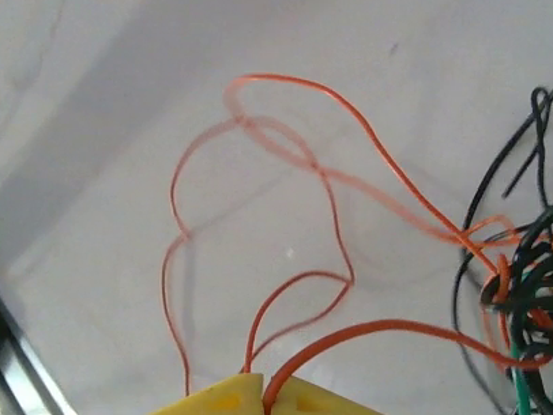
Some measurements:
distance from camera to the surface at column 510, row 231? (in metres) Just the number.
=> 0.199
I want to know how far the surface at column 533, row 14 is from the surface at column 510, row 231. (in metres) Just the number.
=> 0.085
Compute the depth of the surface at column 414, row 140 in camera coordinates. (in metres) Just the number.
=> 0.227
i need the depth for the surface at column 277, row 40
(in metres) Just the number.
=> 0.280
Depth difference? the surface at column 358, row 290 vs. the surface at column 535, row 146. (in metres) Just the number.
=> 0.032
